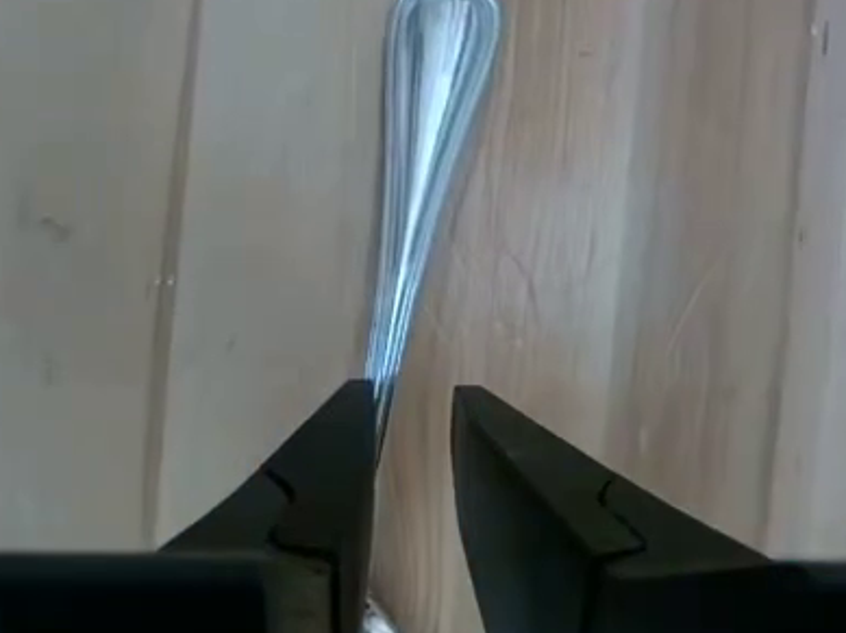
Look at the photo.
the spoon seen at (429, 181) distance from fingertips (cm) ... 5.0
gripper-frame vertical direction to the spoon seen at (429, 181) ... up
